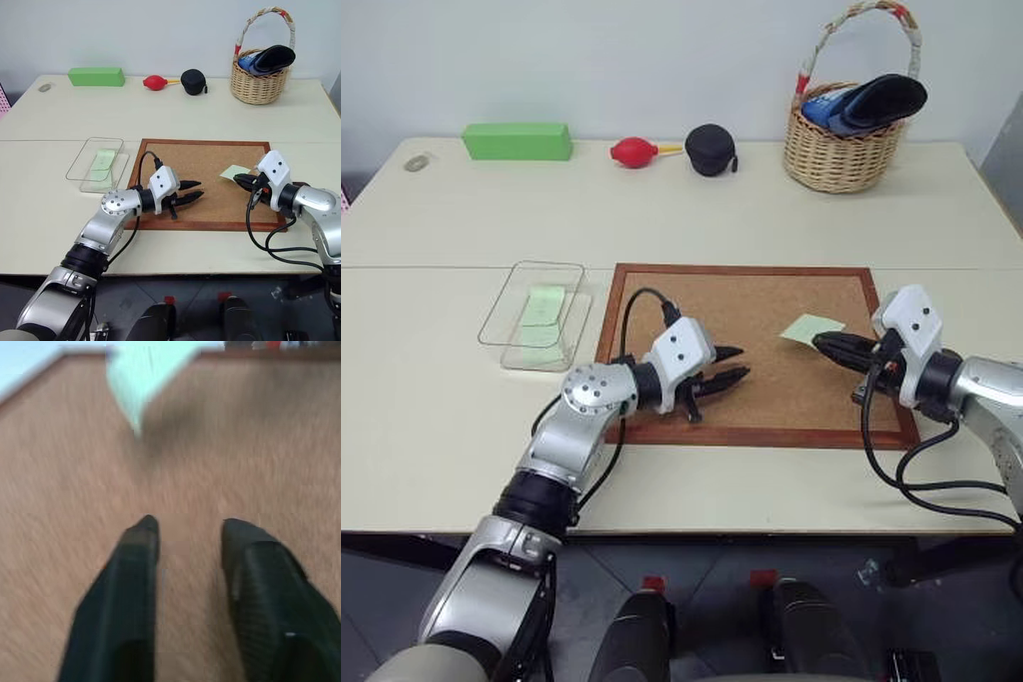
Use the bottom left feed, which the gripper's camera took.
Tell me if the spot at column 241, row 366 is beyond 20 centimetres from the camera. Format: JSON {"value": true}
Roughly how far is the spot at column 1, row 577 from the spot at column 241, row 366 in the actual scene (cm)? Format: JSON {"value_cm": 20.8}
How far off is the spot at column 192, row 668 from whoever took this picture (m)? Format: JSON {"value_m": 0.103}
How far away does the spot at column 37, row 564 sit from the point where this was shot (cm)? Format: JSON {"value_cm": 14.5}
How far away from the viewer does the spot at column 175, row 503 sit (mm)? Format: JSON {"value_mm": 156}
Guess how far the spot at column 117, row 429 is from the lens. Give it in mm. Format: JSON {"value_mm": 211}
